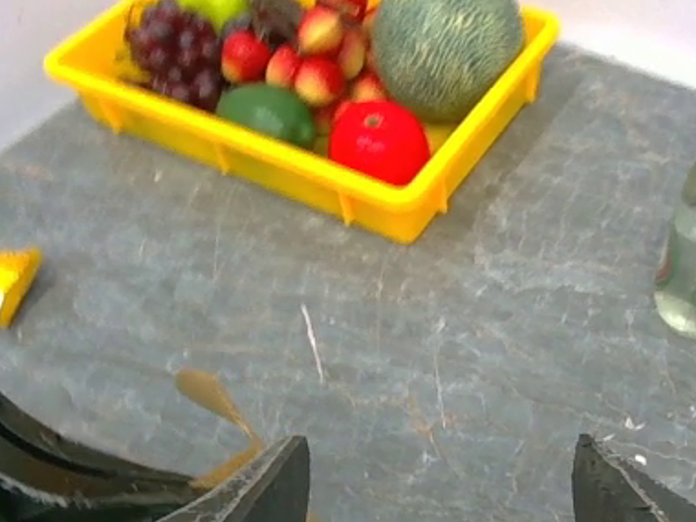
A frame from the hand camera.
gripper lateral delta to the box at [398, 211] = Left: 2.8 cm.
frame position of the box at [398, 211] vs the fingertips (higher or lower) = Higher.
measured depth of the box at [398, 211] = 48.8 cm.
